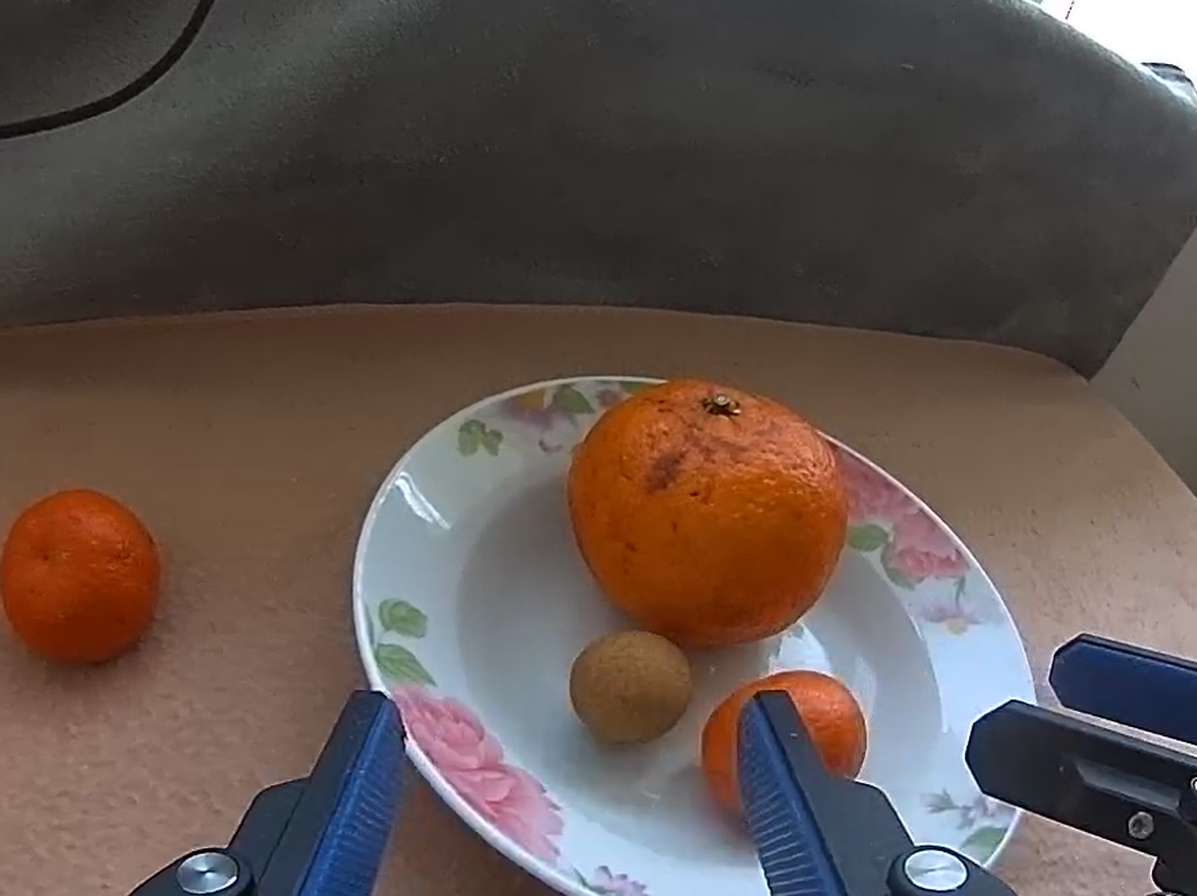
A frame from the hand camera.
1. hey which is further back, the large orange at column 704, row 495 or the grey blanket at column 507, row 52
grey blanket
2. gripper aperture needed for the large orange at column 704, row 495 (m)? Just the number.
0.067
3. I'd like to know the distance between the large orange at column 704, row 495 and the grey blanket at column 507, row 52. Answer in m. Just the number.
0.143
